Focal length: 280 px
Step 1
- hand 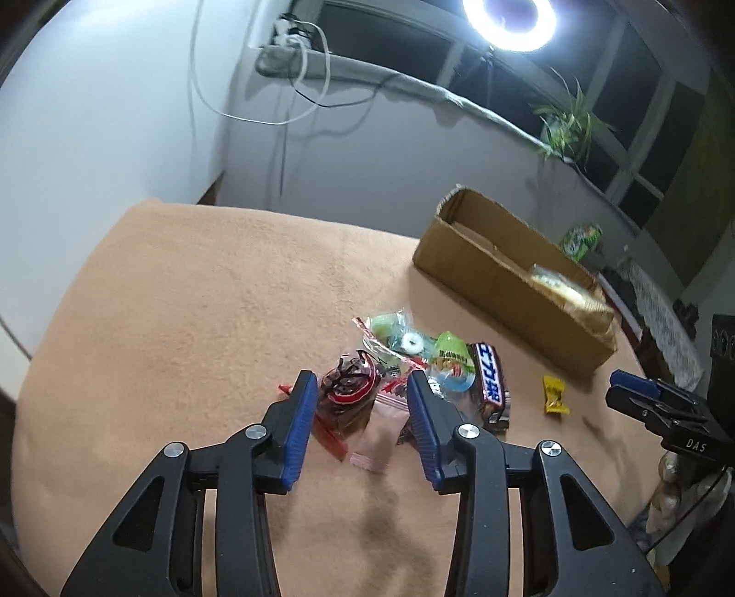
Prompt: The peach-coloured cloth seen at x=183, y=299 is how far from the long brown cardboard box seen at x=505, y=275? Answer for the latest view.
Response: 0.271m

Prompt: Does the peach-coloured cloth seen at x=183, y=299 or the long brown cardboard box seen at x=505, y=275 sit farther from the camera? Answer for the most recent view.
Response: The long brown cardboard box

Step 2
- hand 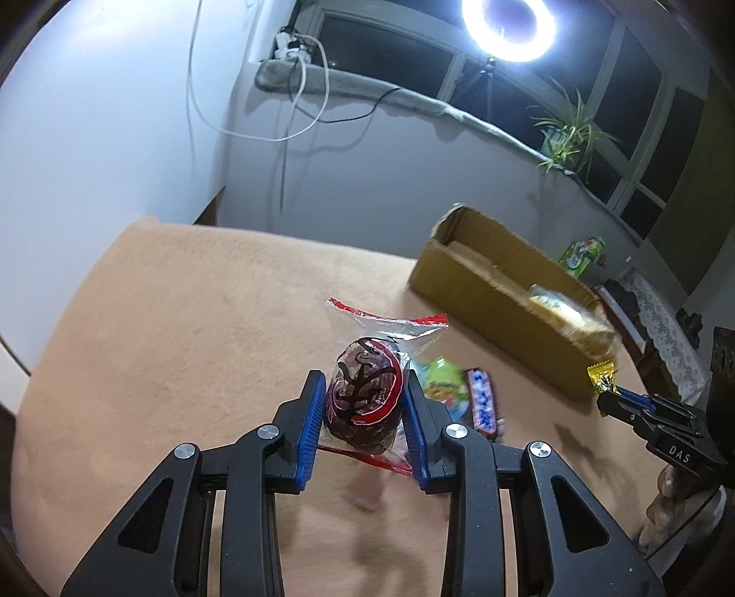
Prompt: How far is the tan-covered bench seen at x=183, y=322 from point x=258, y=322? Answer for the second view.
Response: 0.061m

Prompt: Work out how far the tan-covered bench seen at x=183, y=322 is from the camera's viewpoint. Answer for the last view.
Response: 0.185m

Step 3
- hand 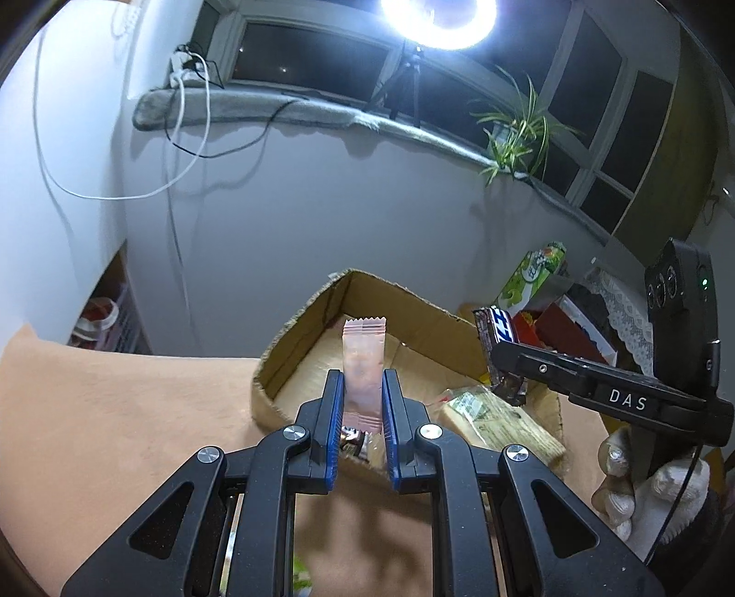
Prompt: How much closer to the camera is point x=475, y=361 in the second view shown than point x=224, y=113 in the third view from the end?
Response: 0.201m

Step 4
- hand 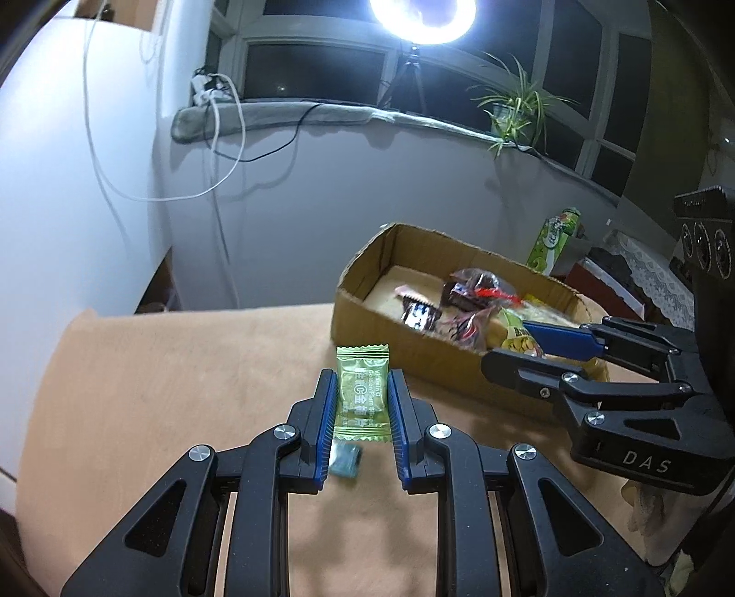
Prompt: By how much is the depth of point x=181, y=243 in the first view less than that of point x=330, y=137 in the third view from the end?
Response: 0.341m

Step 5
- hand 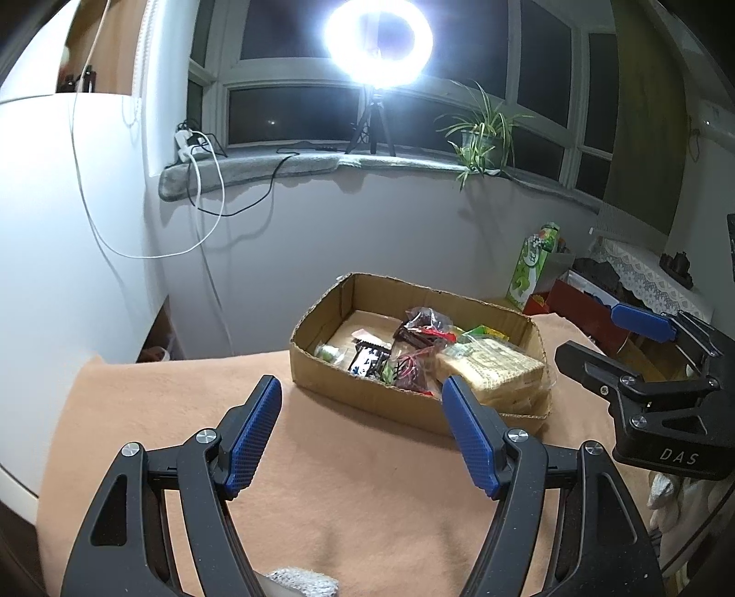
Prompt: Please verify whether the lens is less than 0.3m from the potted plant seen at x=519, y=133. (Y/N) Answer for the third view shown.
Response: N

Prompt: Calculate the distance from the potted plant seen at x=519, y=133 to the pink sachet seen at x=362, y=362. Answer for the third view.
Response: 0.651m

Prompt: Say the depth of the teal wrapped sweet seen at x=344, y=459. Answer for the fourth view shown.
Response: 0.170m

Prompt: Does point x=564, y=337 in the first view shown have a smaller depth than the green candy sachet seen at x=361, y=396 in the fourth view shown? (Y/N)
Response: N

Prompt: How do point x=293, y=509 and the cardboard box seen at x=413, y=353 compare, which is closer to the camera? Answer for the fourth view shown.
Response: Point x=293, y=509

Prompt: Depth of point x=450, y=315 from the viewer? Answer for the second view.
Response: 0.280m

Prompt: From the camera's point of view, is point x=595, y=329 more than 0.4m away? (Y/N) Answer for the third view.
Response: Y

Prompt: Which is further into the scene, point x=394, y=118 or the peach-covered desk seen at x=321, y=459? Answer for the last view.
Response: Point x=394, y=118

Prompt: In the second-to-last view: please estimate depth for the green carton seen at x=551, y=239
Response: 0.771m

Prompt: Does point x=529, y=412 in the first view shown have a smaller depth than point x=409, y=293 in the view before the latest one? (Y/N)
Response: Y

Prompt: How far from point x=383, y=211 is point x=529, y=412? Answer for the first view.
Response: 0.634m

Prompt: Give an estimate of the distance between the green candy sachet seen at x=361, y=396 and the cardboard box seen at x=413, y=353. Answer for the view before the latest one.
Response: 0.103m

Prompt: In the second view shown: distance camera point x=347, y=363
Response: 0.111m

